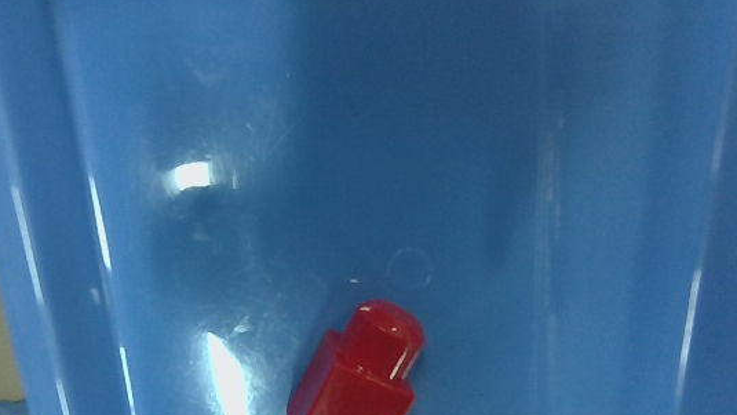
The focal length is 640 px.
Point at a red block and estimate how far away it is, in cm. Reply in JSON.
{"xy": [349, 407], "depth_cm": 21.0}
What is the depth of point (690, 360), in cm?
24.1
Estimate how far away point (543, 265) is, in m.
0.229
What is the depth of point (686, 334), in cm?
23.9
